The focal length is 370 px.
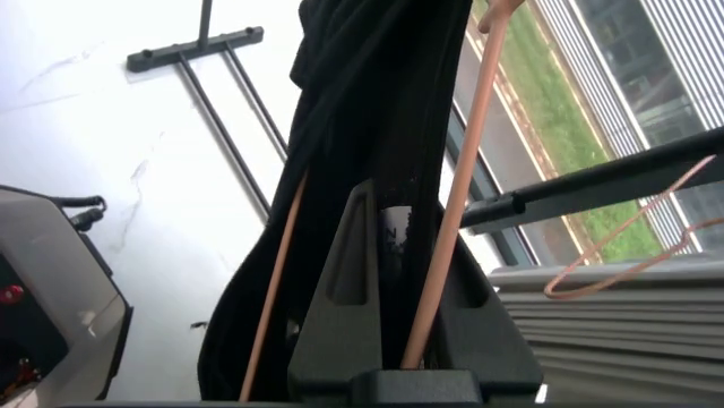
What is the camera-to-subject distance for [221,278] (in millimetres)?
1024

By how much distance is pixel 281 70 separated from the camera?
1229mm
